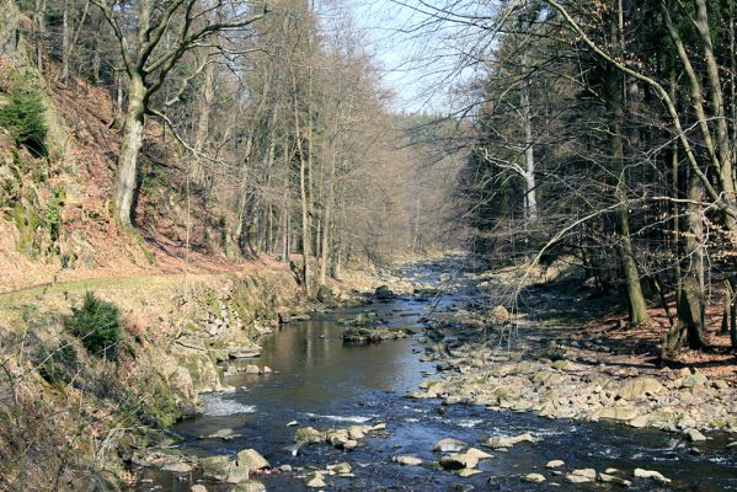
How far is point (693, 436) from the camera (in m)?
10.914
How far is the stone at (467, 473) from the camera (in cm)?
1006.6
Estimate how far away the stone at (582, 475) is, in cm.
974.2
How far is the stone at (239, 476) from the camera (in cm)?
983.6
